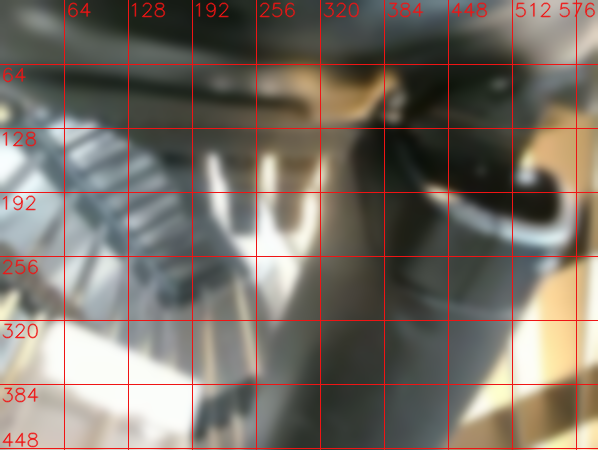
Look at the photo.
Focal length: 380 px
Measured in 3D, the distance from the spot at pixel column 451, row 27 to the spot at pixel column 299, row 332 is 6 centimeters.
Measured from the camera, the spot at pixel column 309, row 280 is 7 centimeters away.
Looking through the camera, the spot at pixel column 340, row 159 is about 8 centimeters away.
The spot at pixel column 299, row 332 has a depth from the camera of 7 centimeters.
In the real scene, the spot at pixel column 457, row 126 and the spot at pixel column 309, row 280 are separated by 4 centimeters, point to point.
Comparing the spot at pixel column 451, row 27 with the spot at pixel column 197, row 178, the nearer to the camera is the spot at pixel column 451, row 27.
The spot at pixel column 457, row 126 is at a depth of 6 centimeters.
